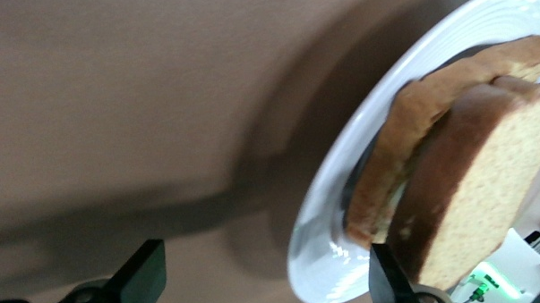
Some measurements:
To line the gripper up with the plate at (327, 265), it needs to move 3cm to the right.
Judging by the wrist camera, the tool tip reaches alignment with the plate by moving down.
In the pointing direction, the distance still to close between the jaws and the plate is 3cm.
